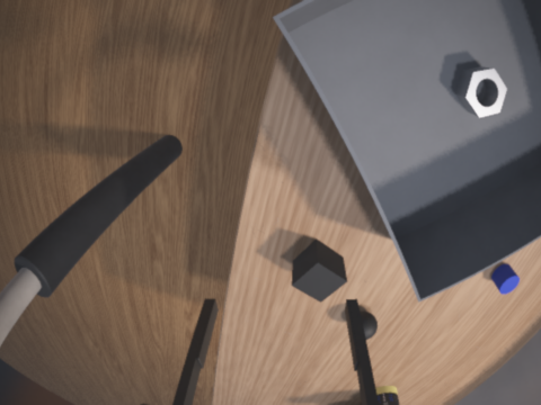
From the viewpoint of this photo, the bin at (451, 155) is 0.227 m away.
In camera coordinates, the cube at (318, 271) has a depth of 0.258 m.
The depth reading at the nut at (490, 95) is 0.186 m.
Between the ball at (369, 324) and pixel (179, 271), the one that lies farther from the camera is pixel (179, 271).
